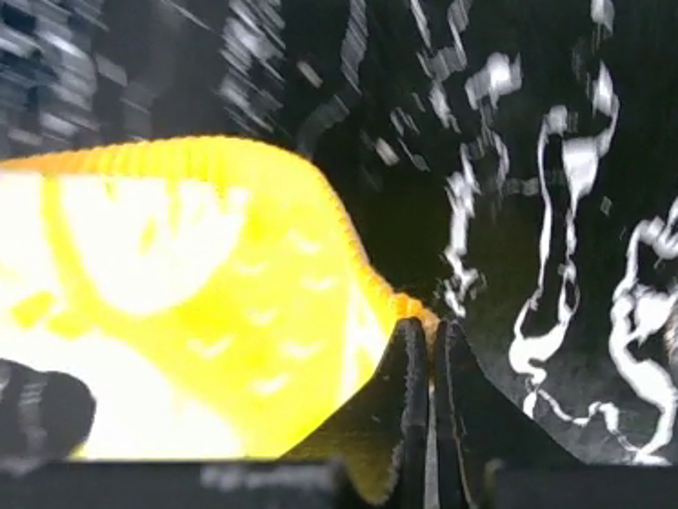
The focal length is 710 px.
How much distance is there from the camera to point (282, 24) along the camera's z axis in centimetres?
31.5

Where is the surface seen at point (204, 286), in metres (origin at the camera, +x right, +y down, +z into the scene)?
(-0.037, 0.009, 0.207)

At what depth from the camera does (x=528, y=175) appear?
0.275 metres

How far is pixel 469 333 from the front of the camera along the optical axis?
0.287 m

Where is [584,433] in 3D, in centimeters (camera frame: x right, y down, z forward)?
(9.7, 7.1, 27.1)

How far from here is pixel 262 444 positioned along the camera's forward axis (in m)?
0.200

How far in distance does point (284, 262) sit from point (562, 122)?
0.446 feet

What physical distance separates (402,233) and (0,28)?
0.765 ft

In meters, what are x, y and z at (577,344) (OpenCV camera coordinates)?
(0.094, 0.035, 0.271)

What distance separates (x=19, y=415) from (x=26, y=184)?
220mm

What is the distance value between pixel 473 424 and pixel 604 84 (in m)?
0.210

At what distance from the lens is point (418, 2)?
0.950 ft

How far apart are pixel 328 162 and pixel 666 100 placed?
14.0 cm

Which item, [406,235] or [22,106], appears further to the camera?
[22,106]

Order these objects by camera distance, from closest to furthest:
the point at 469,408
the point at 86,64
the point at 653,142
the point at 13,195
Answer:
the point at 469,408 < the point at 13,195 < the point at 653,142 < the point at 86,64

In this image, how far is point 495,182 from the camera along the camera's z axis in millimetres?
281

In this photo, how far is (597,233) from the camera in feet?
0.871

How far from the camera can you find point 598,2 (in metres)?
0.261

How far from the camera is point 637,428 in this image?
0.263 metres

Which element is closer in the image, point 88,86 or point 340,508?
point 340,508

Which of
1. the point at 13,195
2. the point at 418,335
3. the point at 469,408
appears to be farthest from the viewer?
the point at 13,195

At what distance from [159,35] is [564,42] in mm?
185

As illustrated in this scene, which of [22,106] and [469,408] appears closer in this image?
[469,408]
